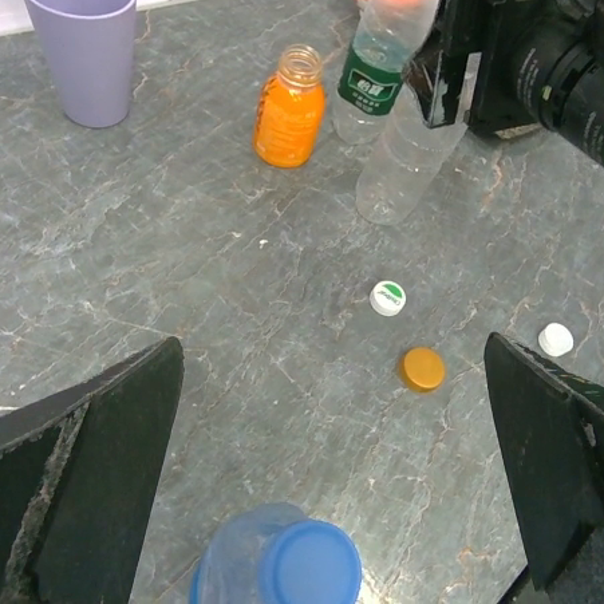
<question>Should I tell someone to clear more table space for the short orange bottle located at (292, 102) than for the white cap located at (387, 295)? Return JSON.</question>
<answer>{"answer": "yes"}</answer>
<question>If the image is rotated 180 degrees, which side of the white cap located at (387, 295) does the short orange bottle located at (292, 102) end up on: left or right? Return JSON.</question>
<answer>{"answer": "right"}</answer>
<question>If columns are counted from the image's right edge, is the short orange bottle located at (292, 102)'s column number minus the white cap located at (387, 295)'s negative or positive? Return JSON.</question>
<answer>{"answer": "positive"}</answer>
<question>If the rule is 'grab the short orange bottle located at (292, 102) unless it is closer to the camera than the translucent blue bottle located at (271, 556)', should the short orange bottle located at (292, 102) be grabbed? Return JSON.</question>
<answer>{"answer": "yes"}</answer>
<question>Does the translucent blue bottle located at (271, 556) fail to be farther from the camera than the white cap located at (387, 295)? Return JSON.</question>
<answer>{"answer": "yes"}</answer>
